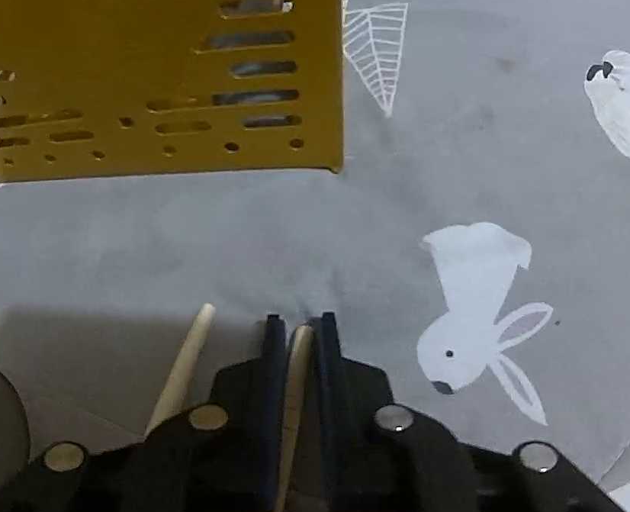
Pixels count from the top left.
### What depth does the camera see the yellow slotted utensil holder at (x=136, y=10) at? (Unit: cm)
11.0

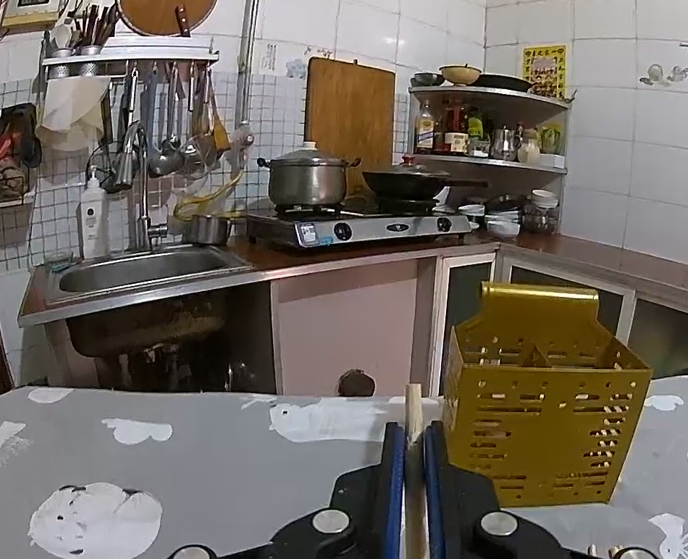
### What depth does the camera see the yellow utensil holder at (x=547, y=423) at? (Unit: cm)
28.8

